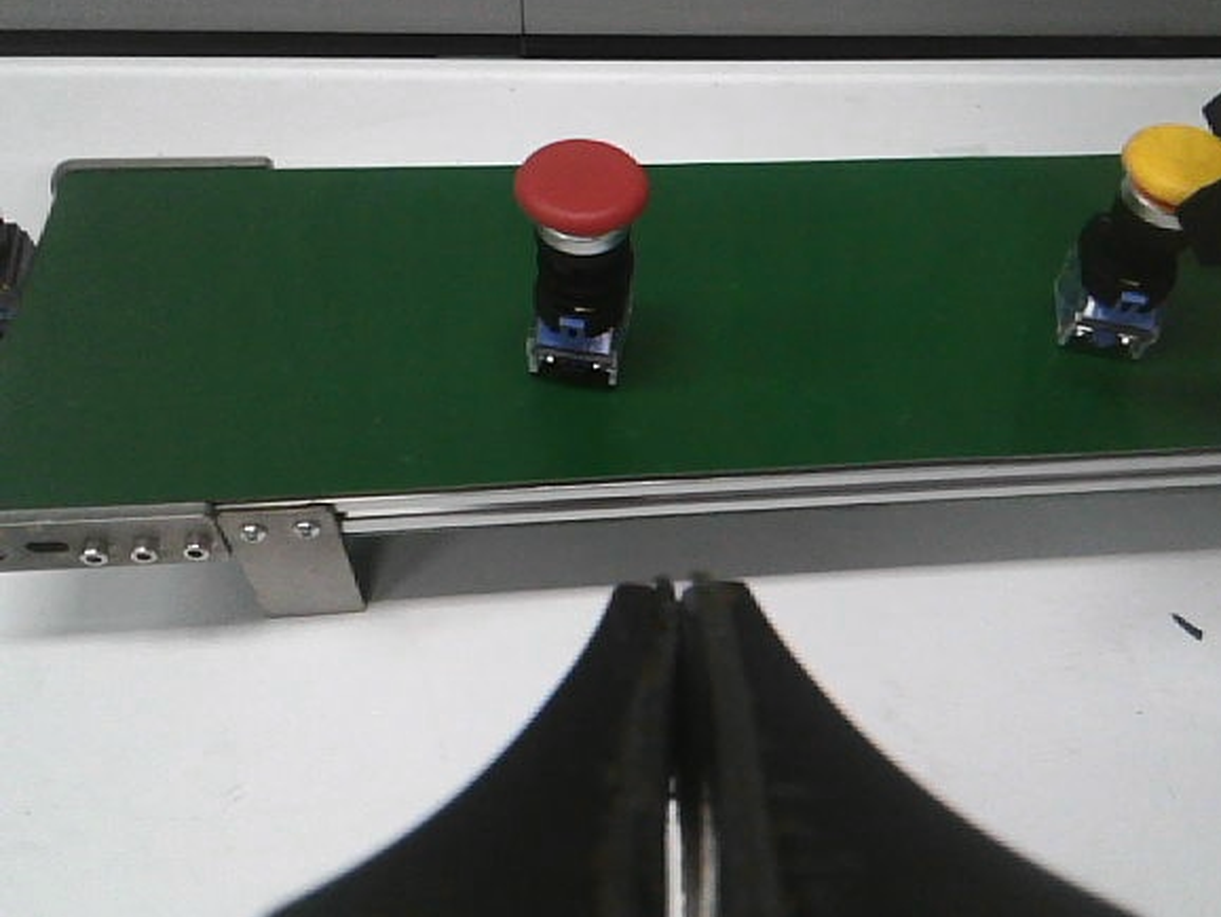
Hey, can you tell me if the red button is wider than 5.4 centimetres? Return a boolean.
false
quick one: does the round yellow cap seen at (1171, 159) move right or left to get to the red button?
left
